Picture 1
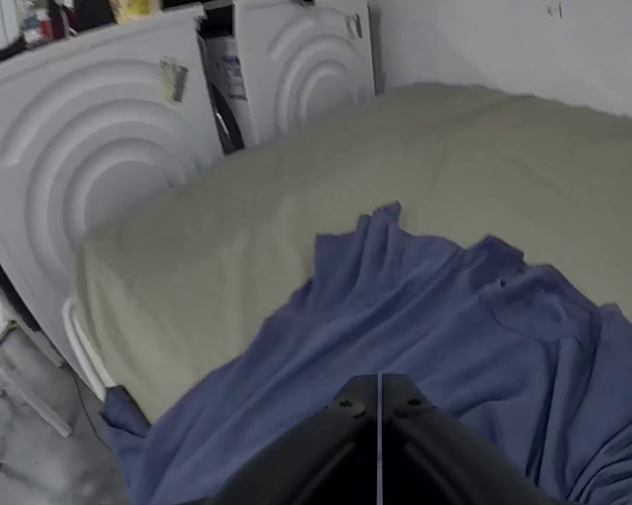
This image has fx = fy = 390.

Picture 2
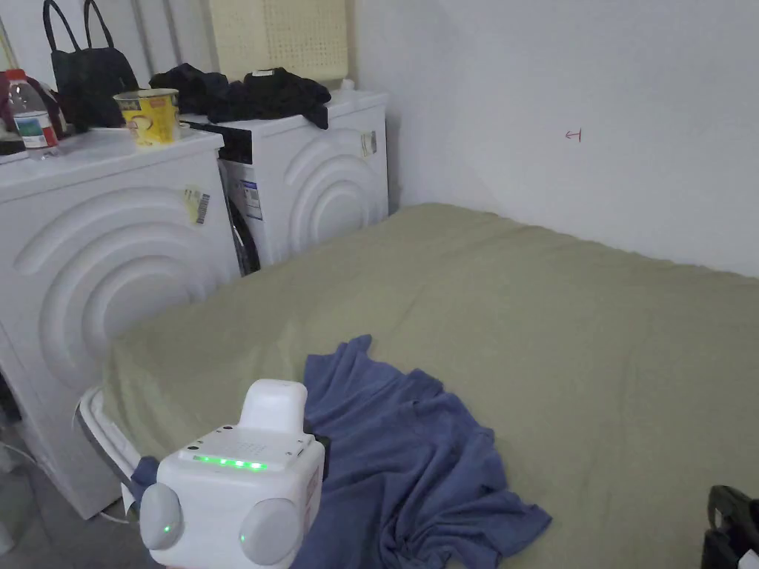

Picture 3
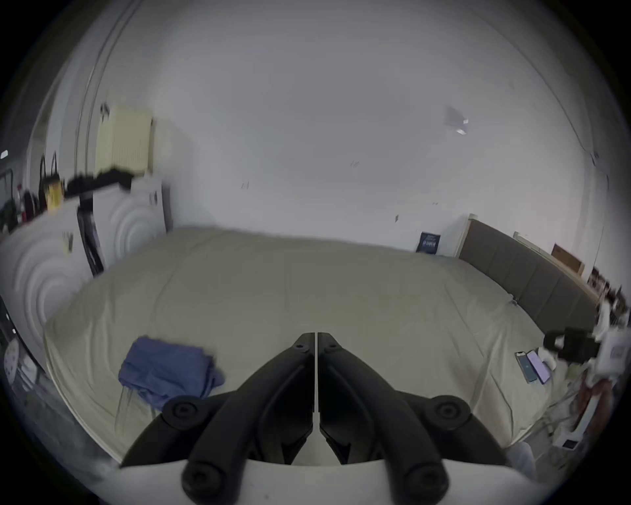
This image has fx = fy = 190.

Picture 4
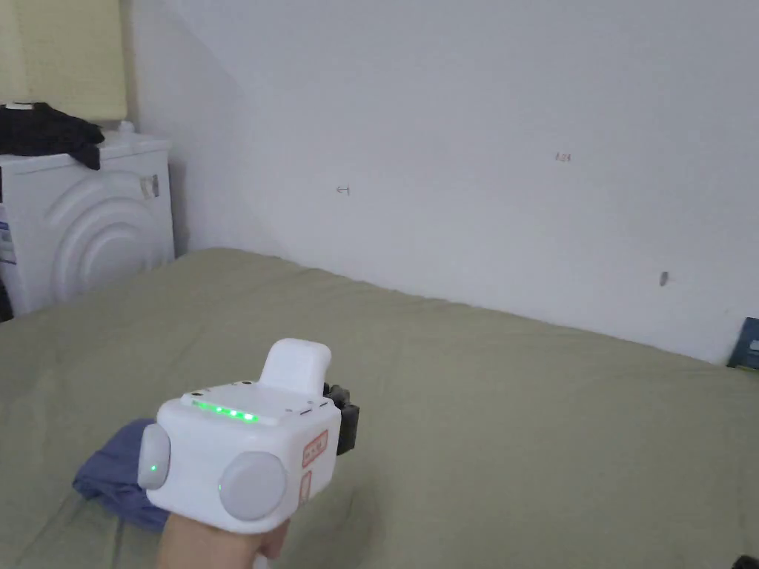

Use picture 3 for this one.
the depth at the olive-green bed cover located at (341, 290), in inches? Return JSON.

{"value_in": 27.2}

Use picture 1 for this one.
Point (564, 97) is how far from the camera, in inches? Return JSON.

{"value_in": 37.6}

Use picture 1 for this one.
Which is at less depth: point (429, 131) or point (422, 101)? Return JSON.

{"value": "point (429, 131)"}

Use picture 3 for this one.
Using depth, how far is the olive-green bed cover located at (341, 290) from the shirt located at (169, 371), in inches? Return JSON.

{"value_in": 23.8}

